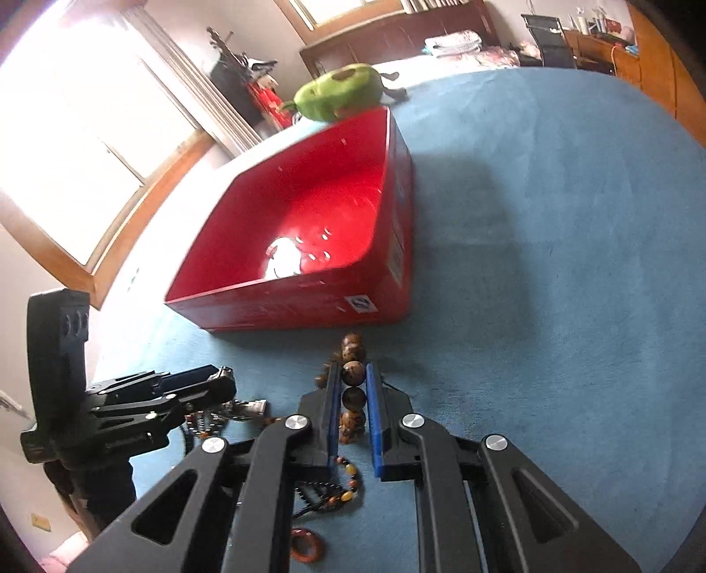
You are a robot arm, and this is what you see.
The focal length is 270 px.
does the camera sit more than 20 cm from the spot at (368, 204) yep
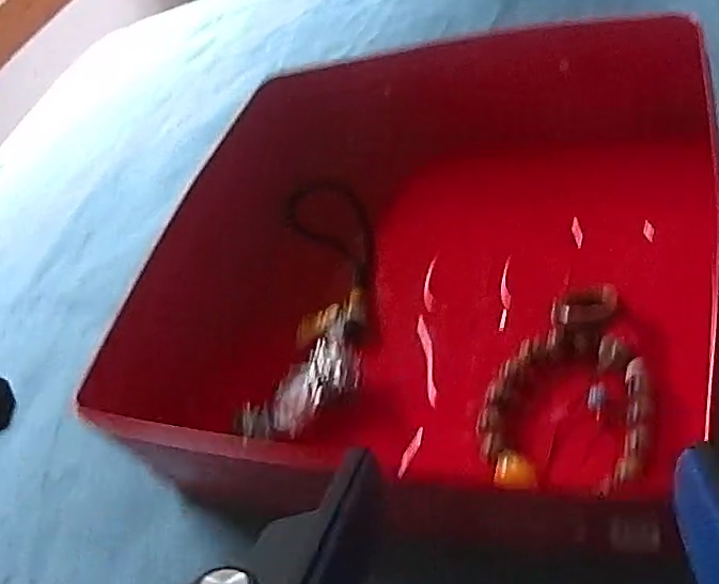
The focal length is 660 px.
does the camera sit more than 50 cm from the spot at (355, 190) nope
